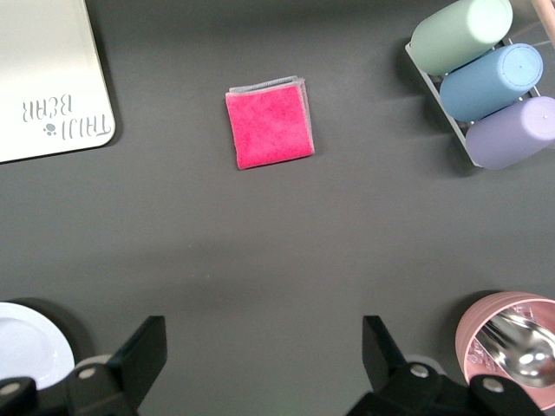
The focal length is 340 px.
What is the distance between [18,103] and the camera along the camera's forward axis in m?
0.517

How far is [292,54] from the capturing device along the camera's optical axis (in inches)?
19.78

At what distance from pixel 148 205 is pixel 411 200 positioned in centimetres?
42.9

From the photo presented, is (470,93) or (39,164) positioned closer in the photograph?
(470,93)

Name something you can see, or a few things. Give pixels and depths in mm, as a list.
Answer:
- pink cloth [270, 120]: 503 mm

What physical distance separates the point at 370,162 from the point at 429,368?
0.456 metres

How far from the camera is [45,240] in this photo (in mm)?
562

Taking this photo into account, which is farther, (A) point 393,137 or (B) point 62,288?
(B) point 62,288

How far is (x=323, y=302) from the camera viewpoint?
1.906ft

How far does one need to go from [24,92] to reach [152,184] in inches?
9.28

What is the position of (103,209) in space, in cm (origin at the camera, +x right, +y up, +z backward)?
(-29.2, 0.0, -55.0)

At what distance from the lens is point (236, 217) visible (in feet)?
1.809

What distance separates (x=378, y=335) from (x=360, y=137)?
0.439 meters

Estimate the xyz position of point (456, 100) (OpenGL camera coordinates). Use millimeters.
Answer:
(234, 145, -444)

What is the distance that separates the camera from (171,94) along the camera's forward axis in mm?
514

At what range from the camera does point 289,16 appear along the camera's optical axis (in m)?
0.492

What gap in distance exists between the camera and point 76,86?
51.0cm

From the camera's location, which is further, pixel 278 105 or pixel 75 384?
pixel 278 105
